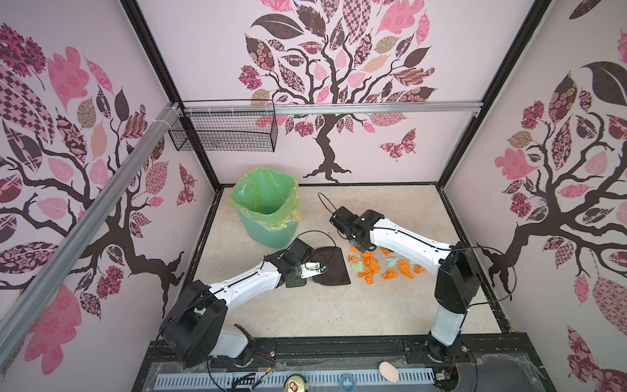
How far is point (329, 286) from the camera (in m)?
0.898
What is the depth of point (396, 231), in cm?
56.5
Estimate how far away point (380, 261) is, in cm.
96.2
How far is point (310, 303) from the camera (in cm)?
86.1
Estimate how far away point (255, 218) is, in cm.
80.1
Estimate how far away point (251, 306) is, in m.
0.860
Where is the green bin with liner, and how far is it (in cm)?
(266, 202), 107.5 cm
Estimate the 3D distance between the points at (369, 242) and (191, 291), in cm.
41.5
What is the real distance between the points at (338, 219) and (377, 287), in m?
0.370
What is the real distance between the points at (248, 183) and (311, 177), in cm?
41.5
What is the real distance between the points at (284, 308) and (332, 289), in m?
0.189
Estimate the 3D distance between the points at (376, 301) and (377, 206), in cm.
45.4
